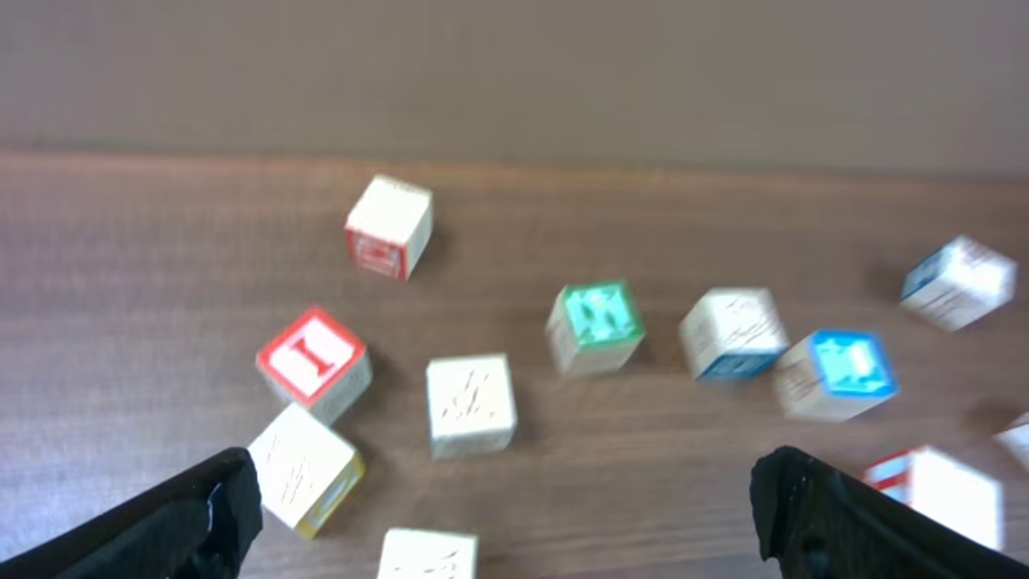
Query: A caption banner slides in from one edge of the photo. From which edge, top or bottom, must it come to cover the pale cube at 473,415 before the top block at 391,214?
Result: bottom
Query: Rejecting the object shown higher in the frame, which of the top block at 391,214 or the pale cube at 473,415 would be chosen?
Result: the pale cube
